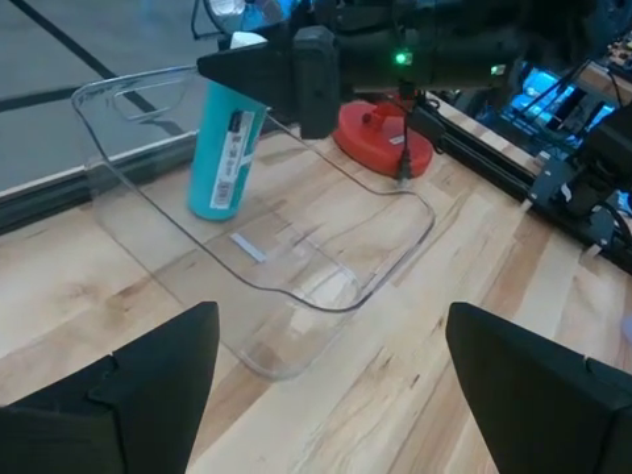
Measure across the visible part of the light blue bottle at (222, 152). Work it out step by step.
True size ≈ 4.5 cm
Edges: (196, 147), (250, 159)
Size in pixels = √((250 - 196)² + (159 - 147)²) = 55 px
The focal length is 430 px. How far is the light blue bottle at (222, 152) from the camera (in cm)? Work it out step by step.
Depth = focal length · true size / size in pixels = 430 · 4.5 / 55 = 35.2 cm
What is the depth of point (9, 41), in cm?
203.8
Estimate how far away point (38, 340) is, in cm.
28.3
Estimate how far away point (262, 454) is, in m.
0.277
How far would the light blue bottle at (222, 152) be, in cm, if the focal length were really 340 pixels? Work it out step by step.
Depth = focal length · true size / size in pixels = 340 · 4.5 / 55 = 27.8 cm
